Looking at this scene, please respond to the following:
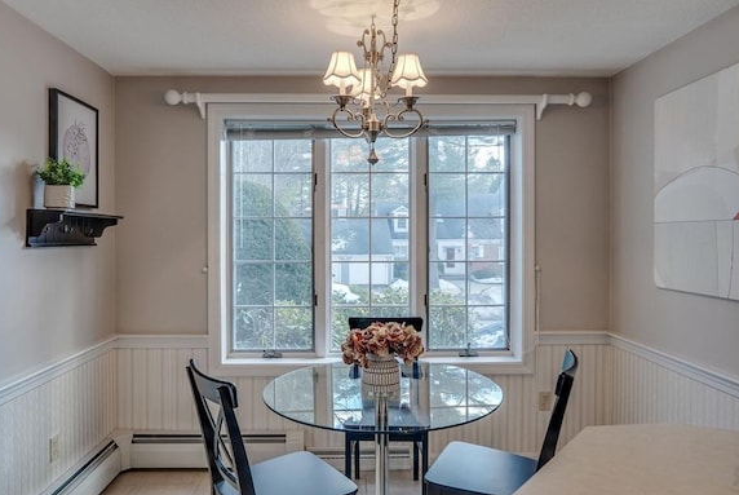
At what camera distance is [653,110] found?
2807 mm

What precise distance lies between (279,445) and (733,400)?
2273 mm

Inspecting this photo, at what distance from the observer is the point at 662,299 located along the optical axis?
2.75 m

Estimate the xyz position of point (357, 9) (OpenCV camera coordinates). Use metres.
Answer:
(-0.05, -0.99, 2.24)

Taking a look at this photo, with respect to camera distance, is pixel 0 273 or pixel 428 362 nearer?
pixel 0 273

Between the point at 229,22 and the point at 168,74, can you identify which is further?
the point at 168,74

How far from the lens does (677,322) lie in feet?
8.62

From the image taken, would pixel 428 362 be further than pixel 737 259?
Yes

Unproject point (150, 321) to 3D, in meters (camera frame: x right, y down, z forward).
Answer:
(-1.31, 0.44, 3.18)

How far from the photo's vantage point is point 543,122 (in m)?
3.22

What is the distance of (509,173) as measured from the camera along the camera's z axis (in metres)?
3.36

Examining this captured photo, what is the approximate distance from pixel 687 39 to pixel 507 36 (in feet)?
2.71

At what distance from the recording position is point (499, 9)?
226 cm

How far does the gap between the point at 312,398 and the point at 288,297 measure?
45.6 inches

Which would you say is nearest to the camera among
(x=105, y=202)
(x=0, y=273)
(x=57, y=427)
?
(x=0, y=273)

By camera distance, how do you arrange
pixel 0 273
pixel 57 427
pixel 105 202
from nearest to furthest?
pixel 0 273 < pixel 57 427 < pixel 105 202

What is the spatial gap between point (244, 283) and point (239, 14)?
5.30 ft

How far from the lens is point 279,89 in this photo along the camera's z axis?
3.16 metres

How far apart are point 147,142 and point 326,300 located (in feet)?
4.65

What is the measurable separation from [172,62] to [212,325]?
1.50m

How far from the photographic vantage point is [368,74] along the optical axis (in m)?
2.13

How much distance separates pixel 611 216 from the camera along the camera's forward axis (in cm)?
324

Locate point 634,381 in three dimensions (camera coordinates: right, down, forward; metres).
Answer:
(1.46, 0.74, 3.00)
